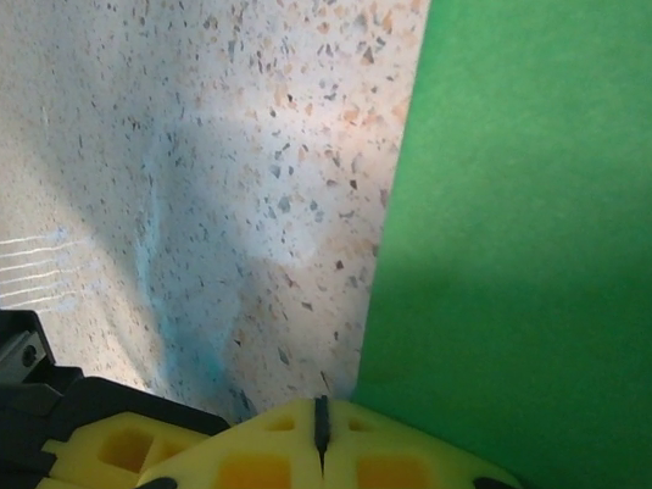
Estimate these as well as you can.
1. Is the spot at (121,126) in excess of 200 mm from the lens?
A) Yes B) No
B)
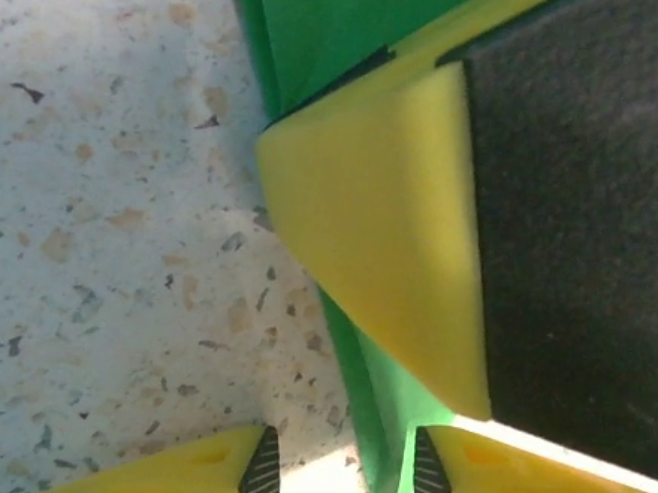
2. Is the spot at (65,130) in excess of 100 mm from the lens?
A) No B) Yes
A)
